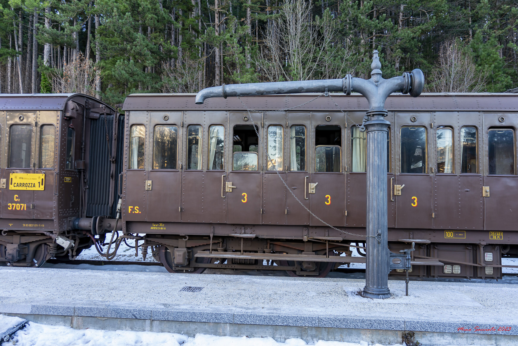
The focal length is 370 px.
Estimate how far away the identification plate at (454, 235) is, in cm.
663.3
